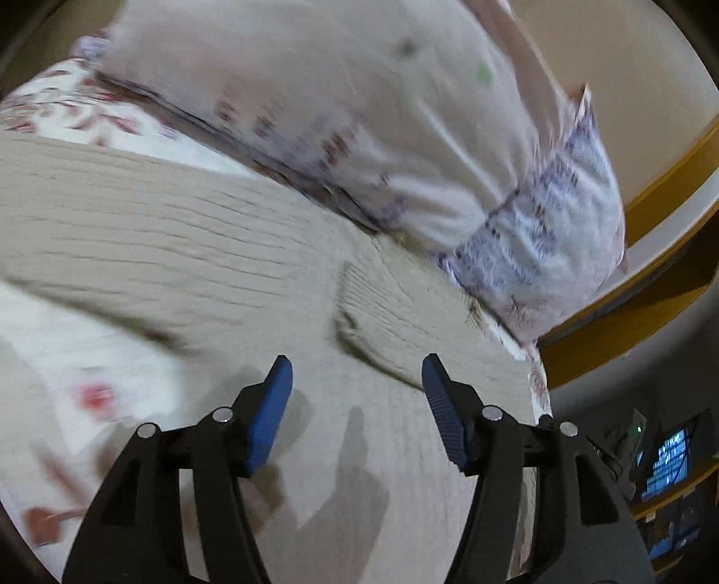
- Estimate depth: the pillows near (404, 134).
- 8 inches.
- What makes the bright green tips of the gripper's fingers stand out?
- The fingertips are blue, not green.
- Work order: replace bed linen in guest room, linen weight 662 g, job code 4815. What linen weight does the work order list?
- 662 g
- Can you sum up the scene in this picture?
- A black two-fingered gripper with blue tips hovers over a beige ribbed cloth spread on a floral-patterned bed, with pillows behind it.
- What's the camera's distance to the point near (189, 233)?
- 6 inches.
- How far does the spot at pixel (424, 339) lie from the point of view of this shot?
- 10 inches.
